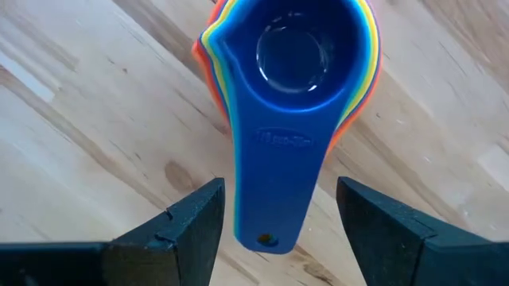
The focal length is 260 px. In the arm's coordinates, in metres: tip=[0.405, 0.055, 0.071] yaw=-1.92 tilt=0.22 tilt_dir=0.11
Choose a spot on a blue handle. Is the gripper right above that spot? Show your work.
Blue handle: pixel (273, 175)
Where the gripper would land: (284, 181)
Gap right in the picture ≈ -0.005 m
Gap up in the picture ≈ 0.004 m
Picture right, in the arm's axes = (cos(yaw), sin(yaw)) = (cos(-1.92), sin(-1.92)) = (-0.342, -0.940)
Picture up, in the arm's axes = (-sin(yaw), cos(yaw)) = (0.940, -0.342)
Move = gap right × picture right + gap up × picture up = -0.005 × (-0.342, -0.940) + 0.004 × (0.940, -0.342) = (0.005, 0.003) m
Goal = tip + move = (0.405, 0.055) + (0.005, 0.003) = (0.410, 0.058) m
Length of the move = √(0.005² + 0.003²) = 0.006 m
Lined up (within 0.02 m)? 0.006 < 0.02, so yes
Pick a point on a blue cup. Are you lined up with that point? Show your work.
Blue cup: pixel (294, 52)
Where the gripper would land: (284, 181)
Gap right in the picture ≈ 0.004 m
Gap up in the picture ≈ 0.059 m
Picture right, in the arm's axes = (cos(yaw), sin(yaw)) = (cos(-1.92), sin(-1.92)) = (-0.342, -0.940)
Picture up, in the arm's axes = (-sin(yaw), cos(yaw)) = (0.940, -0.342)
Move = gap right × picture right + gap up × picture up = 0.004 × (-0.342, -0.940) + 0.059 × (0.940, -0.342) = (0.054, -0.024) m
Goal = tip + move = (0.405, 0.055) + (0.054, -0.024) = (0.459, 0.031) m
Length of the move = √(0.054² + (-0.024)²) = 0.059 m
Lined up (within 0.02 m)? 0.059 ≥ 0.02, so no
